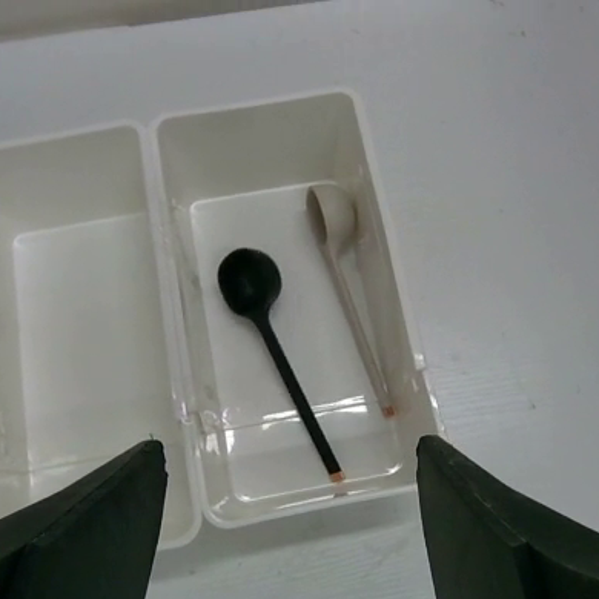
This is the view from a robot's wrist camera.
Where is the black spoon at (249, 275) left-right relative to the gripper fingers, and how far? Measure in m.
Left by 0.037 metres
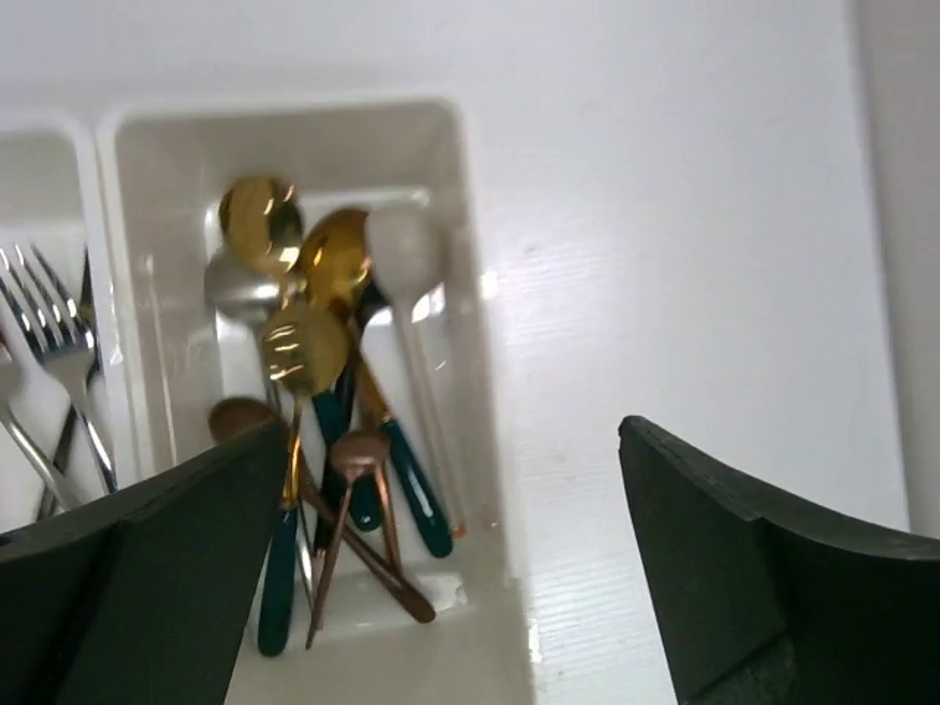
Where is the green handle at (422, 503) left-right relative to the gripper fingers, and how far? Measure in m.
Left by 0.021 metres
